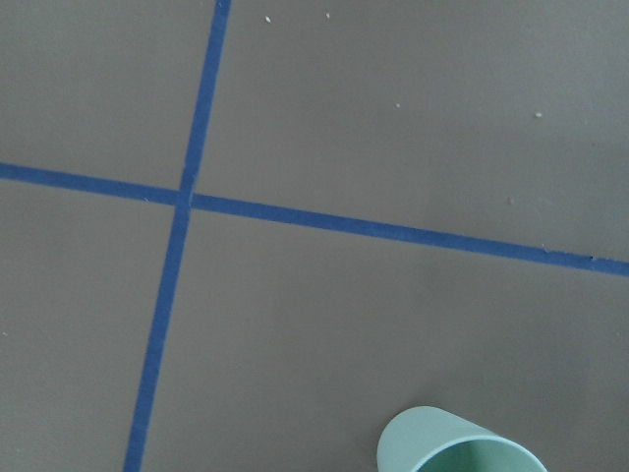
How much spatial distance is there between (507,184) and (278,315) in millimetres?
179

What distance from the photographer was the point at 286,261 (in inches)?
11.81

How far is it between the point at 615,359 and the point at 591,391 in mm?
28

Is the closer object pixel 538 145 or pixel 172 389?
pixel 172 389

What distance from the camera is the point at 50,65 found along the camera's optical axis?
30.2 centimetres

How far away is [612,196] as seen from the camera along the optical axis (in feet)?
1.036

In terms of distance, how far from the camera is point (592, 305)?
30.9 centimetres

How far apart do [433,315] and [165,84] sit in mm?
236

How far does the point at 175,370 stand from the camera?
291 millimetres

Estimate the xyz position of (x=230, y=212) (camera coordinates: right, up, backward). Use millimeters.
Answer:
(-55, 16, -300)

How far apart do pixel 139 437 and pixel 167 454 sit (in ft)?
0.069

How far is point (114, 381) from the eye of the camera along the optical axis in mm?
289

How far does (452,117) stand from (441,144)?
20 millimetres

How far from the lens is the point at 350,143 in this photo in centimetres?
30.8

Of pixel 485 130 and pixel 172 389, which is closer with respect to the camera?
pixel 172 389

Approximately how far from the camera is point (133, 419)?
28.8 cm

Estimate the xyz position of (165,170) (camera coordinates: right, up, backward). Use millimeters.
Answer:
(-98, 44, -300)

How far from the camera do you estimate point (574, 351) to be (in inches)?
12.06

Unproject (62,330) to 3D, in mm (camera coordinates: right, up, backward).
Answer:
(-160, -59, -289)

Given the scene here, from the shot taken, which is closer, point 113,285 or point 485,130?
point 113,285

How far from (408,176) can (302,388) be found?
15.7 cm
